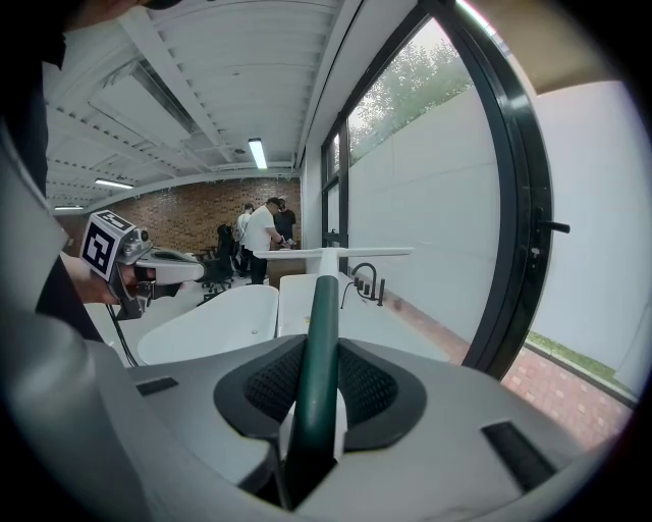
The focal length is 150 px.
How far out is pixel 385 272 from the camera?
3.977 ft

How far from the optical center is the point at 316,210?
2859 millimetres

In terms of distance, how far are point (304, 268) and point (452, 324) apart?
1621mm

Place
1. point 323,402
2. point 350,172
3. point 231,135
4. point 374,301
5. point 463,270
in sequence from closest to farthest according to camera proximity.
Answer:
point 323,402
point 463,270
point 374,301
point 350,172
point 231,135

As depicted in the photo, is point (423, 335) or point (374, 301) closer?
point (423, 335)

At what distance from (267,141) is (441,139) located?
333.9cm

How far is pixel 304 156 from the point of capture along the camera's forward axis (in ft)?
10.113

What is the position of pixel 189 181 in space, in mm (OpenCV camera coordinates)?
(-3829, -2198, 3256)

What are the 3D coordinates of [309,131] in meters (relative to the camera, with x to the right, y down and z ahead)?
(-0.270, -2.159, 2.144)

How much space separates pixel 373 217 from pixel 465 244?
854 millimetres

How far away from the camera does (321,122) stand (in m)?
1.909

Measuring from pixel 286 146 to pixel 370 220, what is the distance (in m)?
2.990

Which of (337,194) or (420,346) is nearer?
(420,346)

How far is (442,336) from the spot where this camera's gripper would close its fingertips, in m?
0.928

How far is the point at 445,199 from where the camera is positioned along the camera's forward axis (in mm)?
649

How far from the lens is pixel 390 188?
1067 mm

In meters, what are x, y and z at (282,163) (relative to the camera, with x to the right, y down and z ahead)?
(-1.103, -2.488, 3.553)

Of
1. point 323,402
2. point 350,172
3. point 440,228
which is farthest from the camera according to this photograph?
point 350,172

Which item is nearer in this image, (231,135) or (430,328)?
(430,328)

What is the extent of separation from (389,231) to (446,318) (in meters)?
0.720

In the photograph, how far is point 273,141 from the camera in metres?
2.704

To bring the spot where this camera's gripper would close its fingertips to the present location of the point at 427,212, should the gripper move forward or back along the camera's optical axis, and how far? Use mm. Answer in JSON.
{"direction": "forward", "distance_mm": 672}

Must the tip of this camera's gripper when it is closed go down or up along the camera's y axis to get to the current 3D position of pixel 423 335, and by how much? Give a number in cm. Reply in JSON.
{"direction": "down", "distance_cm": 35.3}

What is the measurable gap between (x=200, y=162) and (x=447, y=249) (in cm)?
465.7

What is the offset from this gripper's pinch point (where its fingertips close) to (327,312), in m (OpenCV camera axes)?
(0.009, -0.012, 0.009)

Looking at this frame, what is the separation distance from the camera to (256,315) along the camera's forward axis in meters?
1.419

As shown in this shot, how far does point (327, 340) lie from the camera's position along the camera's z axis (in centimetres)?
10.1
